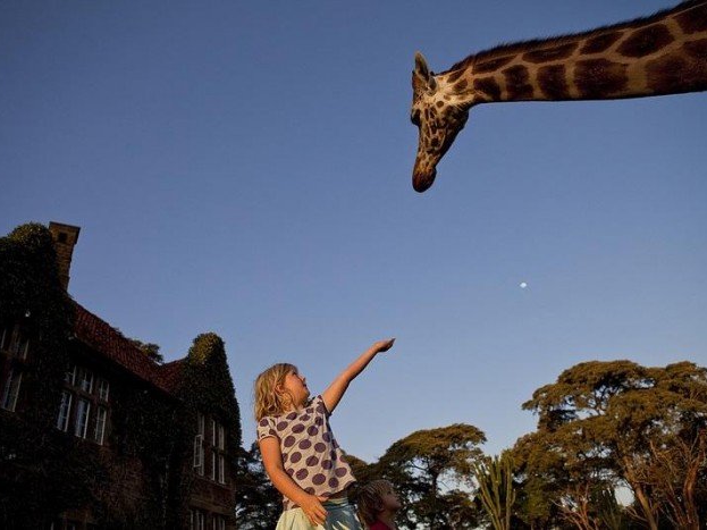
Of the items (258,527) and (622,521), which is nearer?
(622,521)

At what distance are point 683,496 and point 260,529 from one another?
90.9 feet

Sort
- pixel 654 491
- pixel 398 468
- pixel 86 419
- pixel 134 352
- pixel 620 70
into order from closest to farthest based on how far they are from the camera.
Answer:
1. pixel 620 70
2. pixel 86 419
3. pixel 134 352
4. pixel 654 491
5. pixel 398 468

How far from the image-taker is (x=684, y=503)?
24.6 metres

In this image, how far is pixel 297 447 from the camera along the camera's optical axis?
280 centimetres

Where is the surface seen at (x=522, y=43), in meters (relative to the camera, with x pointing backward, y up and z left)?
(-4.58, 1.84, -1.40)

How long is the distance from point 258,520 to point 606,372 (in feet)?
88.9

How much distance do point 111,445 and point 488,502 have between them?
15182mm

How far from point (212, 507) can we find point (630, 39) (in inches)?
709

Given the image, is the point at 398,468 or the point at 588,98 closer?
the point at 588,98

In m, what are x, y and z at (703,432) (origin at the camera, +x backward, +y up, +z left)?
(-24.54, -7.46, -15.53)

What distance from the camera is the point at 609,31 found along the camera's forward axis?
13.0ft

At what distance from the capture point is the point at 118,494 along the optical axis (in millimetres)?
13617

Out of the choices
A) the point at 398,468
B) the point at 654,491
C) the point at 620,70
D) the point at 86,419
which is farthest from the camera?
the point at 398,468

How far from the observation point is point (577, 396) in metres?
28.5

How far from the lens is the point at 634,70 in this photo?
12.0 ft

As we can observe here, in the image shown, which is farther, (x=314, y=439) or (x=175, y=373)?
(x=175, y=373)

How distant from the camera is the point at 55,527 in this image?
11.6 meters

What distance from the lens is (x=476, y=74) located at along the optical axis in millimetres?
4842

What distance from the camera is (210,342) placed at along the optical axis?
1934 centimetres

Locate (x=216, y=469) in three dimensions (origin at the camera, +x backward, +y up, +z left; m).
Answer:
(-18.94, -7.06, 4.75)

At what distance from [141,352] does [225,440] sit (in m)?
4.52

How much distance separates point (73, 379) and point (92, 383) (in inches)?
30.6
